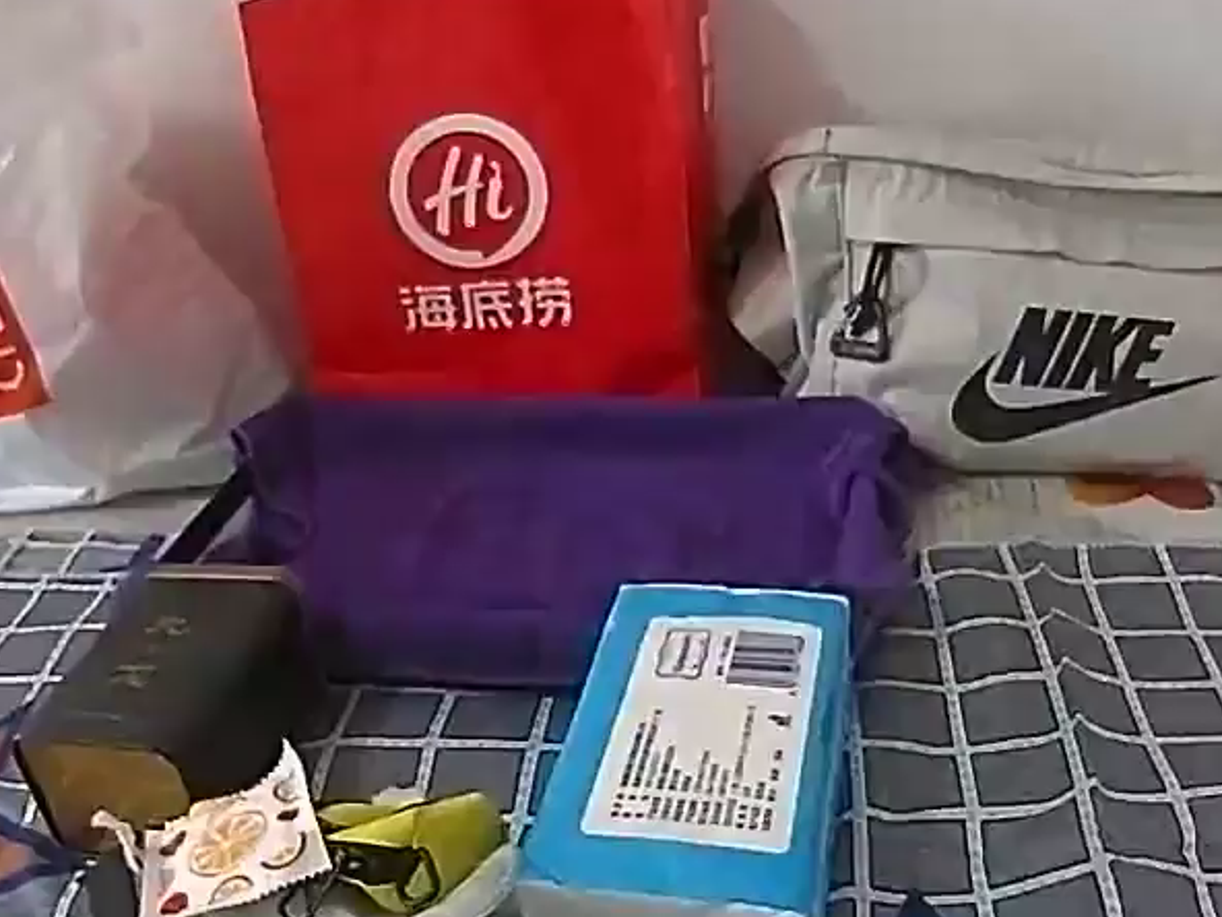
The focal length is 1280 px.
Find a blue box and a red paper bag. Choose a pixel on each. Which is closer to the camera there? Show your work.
Blue box: at (671, 864), depth ~ 37.8 cm
Red paper bag: at (490, 137), depth ~ 62.0 cm
Compare the depths: 37.8 < 62.0
Answer: blue box
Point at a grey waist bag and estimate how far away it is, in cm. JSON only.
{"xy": [1028, 304], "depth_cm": 62.2}
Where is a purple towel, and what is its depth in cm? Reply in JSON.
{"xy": [455, 538], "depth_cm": 64.0}
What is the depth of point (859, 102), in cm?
71.3
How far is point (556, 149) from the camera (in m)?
0.621
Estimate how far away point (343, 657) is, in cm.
54.3
